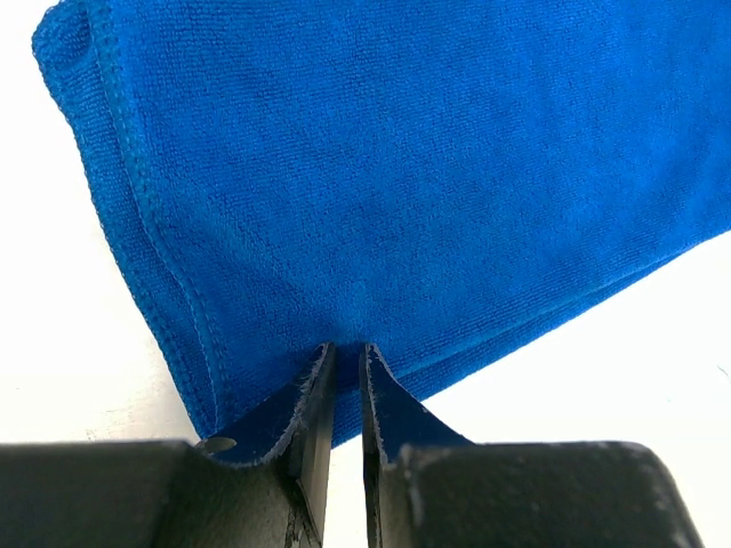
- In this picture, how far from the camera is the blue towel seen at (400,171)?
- 5.8 inches.
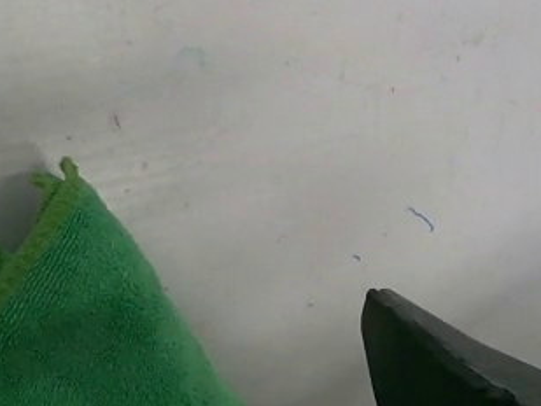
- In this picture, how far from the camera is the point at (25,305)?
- 6.5 inches.
